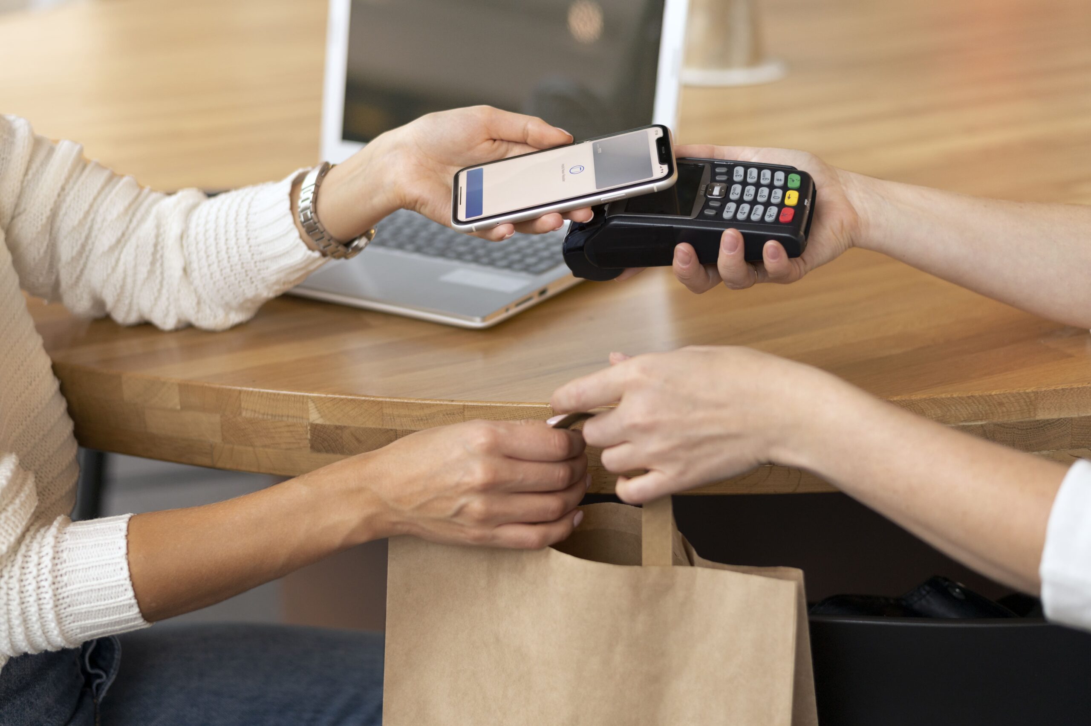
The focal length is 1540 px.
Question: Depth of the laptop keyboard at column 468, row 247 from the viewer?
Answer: 116.4 centimetres

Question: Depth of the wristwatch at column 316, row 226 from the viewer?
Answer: 107.5 centimetres

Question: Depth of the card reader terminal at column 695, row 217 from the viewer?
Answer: 95.9 centimetres

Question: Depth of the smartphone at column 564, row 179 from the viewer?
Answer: 97.0 centimetres

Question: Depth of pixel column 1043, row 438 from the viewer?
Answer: 95.0 centimetres

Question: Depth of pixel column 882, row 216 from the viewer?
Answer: 102.4 centimetres

